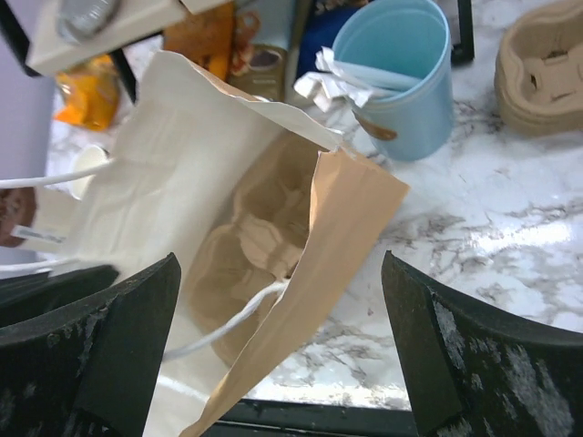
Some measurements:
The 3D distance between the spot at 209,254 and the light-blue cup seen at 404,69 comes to 11.3 in.
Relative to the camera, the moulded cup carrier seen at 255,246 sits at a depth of 11.4 in.
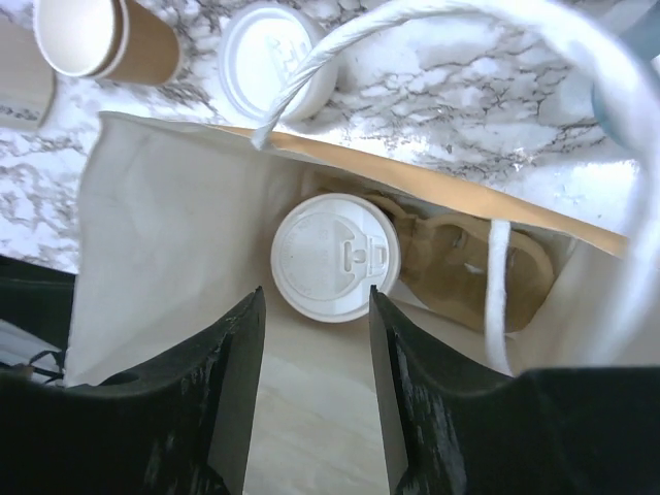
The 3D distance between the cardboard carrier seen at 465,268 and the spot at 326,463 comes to 9.0 in.
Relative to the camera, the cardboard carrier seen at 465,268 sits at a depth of 13.8 in.
